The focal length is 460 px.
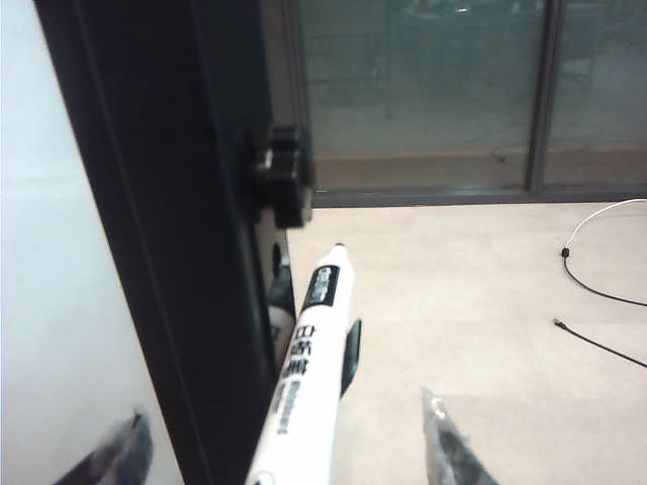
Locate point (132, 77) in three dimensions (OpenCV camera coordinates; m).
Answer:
(-0.032, -0.027, 0.076)

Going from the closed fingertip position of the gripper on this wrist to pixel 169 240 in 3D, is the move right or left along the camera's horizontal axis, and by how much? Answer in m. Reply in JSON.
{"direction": "left", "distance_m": 0.022}

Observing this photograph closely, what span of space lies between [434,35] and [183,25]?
2.048 meters

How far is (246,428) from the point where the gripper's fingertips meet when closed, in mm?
23

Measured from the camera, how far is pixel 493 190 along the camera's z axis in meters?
2.190

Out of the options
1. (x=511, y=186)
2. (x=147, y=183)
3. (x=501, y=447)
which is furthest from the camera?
(x=511, y=186)

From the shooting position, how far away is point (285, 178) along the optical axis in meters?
0.091

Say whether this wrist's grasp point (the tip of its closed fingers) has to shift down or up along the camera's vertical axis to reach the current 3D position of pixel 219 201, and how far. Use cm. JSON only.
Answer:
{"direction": "up", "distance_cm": 4.5}

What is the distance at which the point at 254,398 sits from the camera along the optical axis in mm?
109

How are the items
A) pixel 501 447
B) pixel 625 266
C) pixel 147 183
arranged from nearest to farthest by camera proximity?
1. pixel 147 183
2. pixel 501 447
3. pixel 625 266

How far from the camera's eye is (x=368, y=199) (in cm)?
223.3

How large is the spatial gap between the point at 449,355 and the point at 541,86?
1278mm

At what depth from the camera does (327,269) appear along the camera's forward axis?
153 mm

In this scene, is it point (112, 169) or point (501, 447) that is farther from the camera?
point (501, 447)

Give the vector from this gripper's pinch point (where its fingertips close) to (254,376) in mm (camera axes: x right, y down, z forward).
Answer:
(-8, -6, 10)

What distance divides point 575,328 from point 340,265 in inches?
58.23

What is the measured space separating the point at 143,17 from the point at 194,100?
14mm

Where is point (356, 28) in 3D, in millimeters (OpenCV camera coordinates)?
(111, -876, 1902)

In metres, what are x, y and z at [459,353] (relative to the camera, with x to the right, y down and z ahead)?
(0.377, 0.325, 1.334)

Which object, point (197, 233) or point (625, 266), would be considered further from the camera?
point (625, 266)

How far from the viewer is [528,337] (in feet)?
4.526

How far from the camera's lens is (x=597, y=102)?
197.6cm

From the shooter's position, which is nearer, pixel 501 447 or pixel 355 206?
pixel 501 447

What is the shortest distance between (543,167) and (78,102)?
228.2 centimetres

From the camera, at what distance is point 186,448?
0.427 feet

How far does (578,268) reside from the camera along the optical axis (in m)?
1.707
